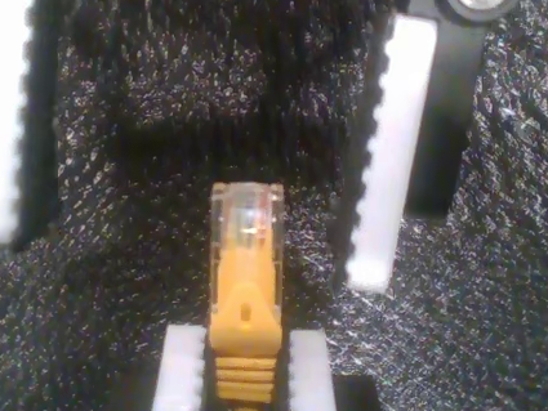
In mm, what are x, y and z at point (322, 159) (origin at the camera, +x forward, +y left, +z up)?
(409, -26, 24)

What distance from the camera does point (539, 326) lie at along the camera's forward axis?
1.323ft

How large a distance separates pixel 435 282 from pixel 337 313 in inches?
2.06

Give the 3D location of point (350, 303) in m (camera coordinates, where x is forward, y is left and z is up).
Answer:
(0.402, -0.039, -0.050)

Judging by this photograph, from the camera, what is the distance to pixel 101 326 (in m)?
0.40

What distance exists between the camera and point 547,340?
0.40m

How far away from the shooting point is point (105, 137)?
40.7 centimetres

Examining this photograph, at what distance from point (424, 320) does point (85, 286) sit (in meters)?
0.17

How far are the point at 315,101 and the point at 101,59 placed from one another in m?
0.12

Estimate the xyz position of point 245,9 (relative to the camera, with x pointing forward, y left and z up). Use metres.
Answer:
(0.415, 0.015, 0.104)

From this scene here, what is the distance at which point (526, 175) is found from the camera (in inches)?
16.14

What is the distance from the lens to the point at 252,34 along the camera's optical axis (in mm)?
414

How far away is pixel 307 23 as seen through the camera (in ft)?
1.36

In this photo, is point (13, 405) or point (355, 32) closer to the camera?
point (13, 405)

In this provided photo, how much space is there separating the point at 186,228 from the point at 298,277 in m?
0.06

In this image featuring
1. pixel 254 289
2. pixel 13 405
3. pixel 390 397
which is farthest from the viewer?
pixel 390 397

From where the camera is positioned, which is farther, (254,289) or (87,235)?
(87,235)

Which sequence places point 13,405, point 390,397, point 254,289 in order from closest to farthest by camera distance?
point 254,289 → point 13,405 → point 390,397

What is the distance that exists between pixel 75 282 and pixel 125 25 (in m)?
0.14

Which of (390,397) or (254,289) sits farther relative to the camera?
(390,397)

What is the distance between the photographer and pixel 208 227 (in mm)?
405

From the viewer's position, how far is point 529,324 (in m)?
0.40
